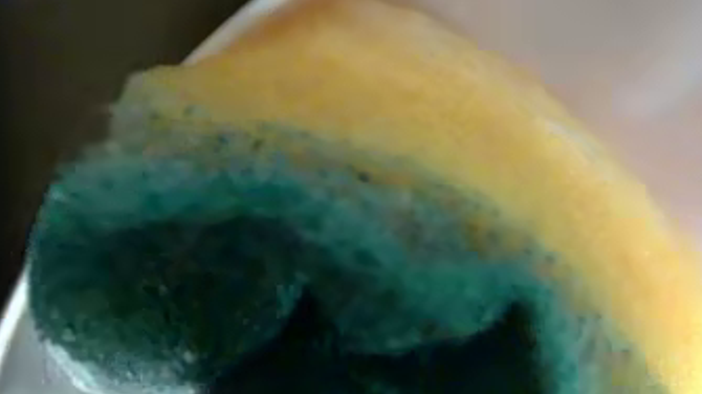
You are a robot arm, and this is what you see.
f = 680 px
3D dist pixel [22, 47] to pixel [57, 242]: 1 inch
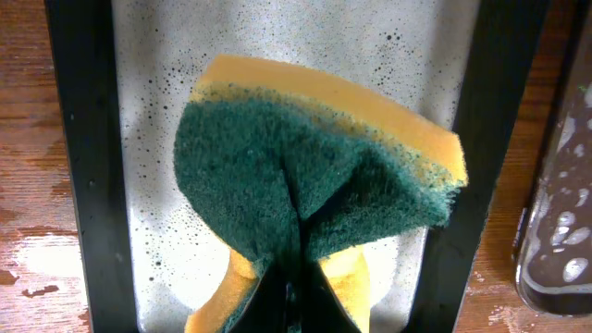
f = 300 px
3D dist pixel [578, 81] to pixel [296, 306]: 8 inches
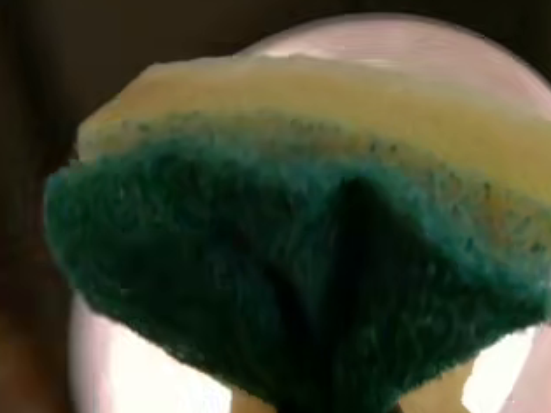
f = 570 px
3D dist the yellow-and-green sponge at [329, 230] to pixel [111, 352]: 6 inches
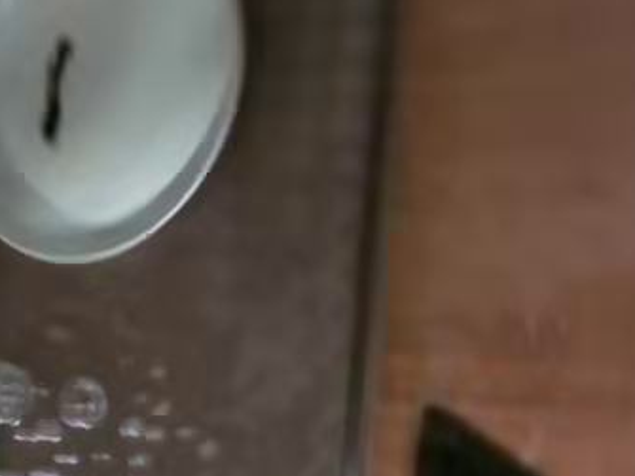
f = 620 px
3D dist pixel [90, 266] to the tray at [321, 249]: 5 inches
